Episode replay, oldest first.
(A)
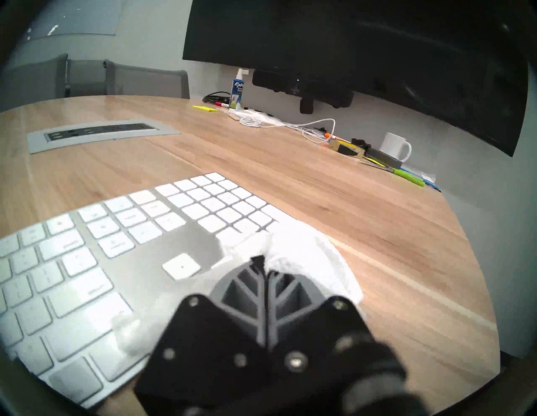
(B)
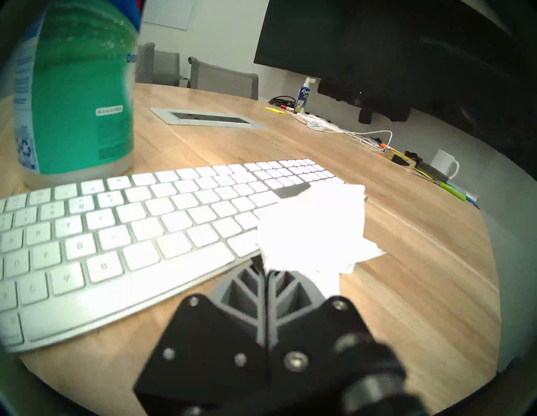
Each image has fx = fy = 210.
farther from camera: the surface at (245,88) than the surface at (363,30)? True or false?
True
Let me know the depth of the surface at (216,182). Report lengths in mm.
188 millimeters
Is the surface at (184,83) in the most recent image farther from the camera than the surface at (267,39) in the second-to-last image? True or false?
True
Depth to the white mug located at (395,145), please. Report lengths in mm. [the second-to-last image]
697 millimeters
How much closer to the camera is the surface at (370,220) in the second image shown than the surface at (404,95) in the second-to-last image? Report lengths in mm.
411 millimeters
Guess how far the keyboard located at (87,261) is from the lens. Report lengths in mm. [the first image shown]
93 millimeters
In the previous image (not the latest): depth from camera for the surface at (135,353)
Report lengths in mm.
69 millimeters
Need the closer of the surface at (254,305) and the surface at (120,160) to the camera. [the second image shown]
The surface at (254,305)
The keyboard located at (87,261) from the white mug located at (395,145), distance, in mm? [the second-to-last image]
862 millimeters
